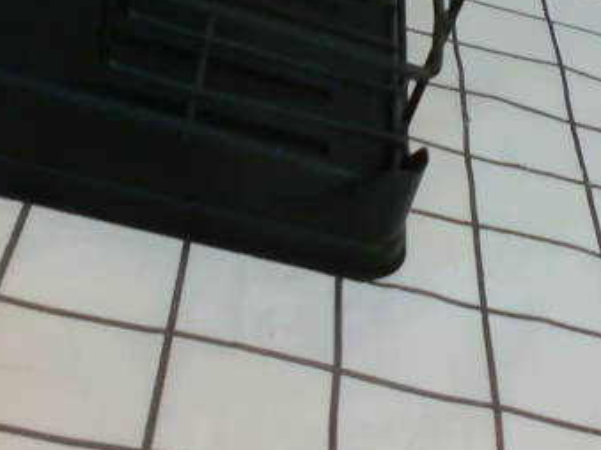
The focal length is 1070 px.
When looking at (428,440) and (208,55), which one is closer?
(428,440)

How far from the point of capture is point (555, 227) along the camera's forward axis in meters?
0.372

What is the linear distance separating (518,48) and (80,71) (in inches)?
7.78

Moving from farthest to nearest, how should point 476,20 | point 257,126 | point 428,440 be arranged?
point 476,20, point 257,126, point 428,440

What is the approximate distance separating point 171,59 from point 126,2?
27 millimetres

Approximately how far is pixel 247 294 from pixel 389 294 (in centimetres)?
4.5

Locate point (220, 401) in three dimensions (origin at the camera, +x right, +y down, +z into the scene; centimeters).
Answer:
(-2.1, 4.6, 28.1)

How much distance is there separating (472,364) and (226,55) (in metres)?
0.140

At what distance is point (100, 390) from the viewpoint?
273 millimetres

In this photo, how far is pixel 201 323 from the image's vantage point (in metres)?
0.297

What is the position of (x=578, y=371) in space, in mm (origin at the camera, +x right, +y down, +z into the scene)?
(84, 44, 325)

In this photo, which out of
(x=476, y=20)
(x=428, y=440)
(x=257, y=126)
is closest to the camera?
(x=428, y=440)

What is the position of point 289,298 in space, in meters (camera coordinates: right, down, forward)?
(-0.003, 0.021, 0.312)

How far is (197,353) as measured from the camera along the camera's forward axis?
28.9cm

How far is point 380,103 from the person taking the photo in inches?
14.92

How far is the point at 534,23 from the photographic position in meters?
0.474

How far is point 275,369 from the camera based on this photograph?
29.3 centimetres

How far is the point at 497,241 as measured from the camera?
0.357 m

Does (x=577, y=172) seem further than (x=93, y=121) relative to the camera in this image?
Yes

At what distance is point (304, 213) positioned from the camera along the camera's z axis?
0.321 meters

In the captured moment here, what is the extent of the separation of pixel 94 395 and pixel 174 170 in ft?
0.253

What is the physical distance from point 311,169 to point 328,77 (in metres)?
0.071

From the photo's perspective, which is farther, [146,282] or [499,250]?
[499,250]
